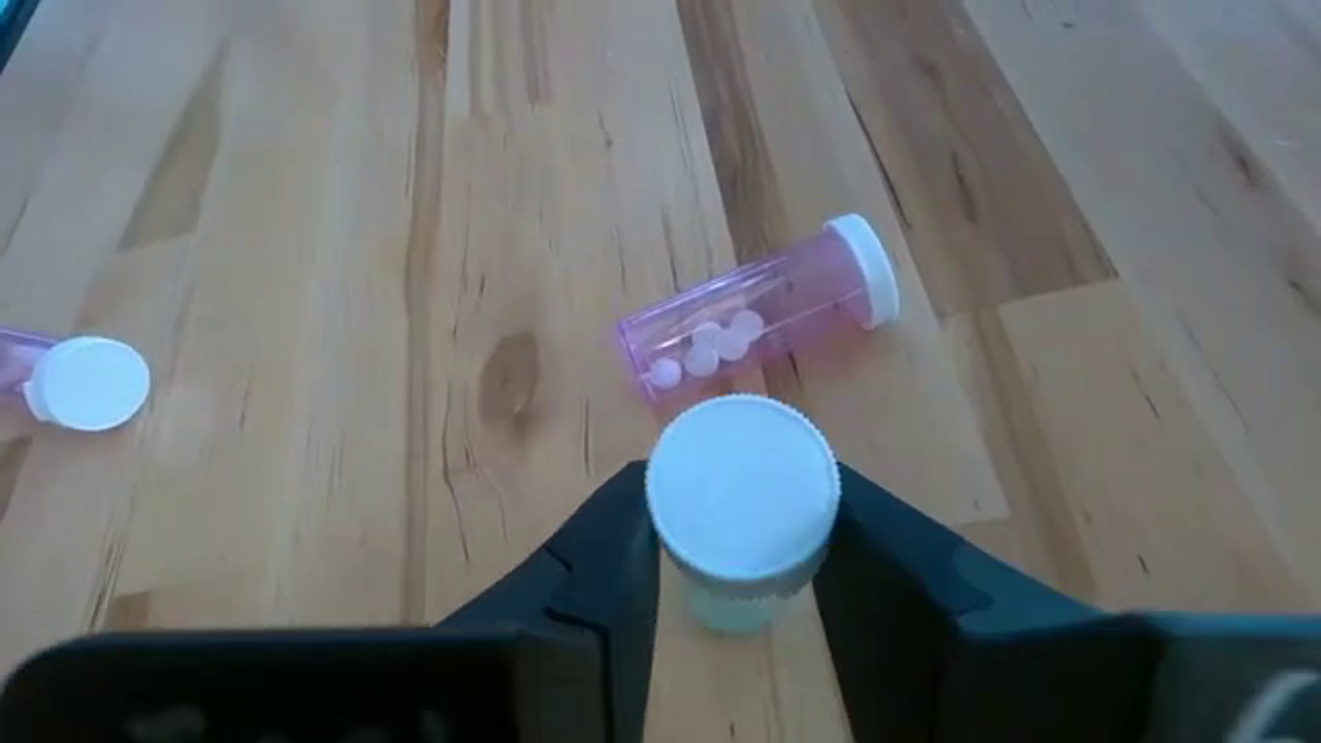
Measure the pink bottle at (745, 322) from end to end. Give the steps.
True span ≈ 6.5 cm
Endpoints: (635, 374), (886, 258)
Span in the image = √((886 - 635)² + (374 - 258)²) = 277 px
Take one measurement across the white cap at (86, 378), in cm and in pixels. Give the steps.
True span ≈ 2.7 cm
Endpoints: (86, 337), (86, 430)
Span in the image = 430 - 337 = 93 px
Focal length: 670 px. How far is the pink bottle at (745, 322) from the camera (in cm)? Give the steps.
Distance from the camera = focal length × true span / span in the image = 670 × 6.5 / 277 = 15.7 cm
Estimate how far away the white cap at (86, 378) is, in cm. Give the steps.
Distance from the camera = focal length × true span / span in the image = 670 × 2.7 / 93 = 19.5 cm
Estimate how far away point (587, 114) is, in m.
0.222
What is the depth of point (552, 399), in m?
0.173
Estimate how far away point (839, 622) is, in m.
0.087
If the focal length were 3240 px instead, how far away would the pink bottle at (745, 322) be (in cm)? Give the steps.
Distance from the camera = focal length × true span / span in the image = 3240 × 6.5 / 277 = 76.0 cm
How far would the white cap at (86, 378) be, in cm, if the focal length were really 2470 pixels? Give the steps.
Distance from the camera = focal length × true span / span in the image = 2470 × 2.7 / 93 = 71.7 cm
